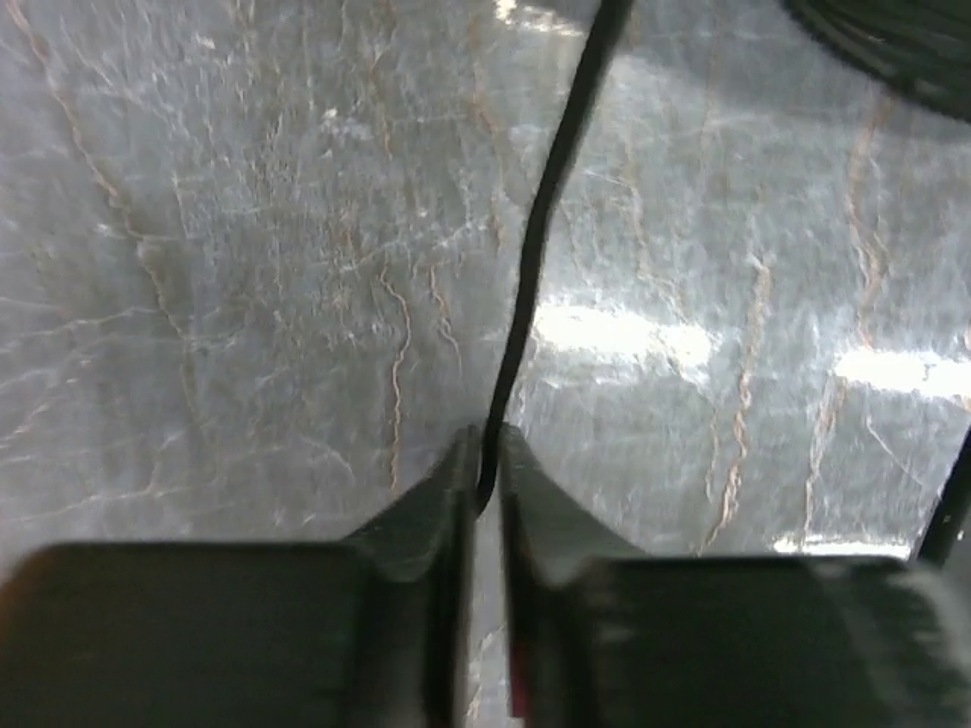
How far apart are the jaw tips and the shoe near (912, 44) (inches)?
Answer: ~4.8 inches.
